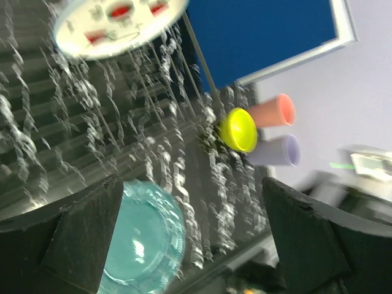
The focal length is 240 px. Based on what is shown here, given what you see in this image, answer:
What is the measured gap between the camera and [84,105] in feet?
1.310

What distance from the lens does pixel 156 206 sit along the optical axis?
45.3cm

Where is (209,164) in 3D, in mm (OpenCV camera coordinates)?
(32, 44, 590)

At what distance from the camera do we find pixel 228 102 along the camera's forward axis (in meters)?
0.686

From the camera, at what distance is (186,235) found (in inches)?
20.00

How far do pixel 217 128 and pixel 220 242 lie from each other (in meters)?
0.288

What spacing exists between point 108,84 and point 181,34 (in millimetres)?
260

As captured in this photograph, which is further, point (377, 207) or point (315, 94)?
point (315, 94)

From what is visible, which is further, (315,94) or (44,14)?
(315,94)

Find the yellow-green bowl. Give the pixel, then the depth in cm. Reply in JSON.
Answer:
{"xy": [238, 129], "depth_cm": 65.1}

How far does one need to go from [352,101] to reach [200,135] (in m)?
0.480

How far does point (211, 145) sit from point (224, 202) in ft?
0.488

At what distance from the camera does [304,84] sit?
0.792 meters

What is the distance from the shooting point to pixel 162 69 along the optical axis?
532 millimetres

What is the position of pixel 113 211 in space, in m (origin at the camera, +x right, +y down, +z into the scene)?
(-0.045, 0.035, 0.131)

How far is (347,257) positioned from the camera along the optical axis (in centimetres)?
6.9

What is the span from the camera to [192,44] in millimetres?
614
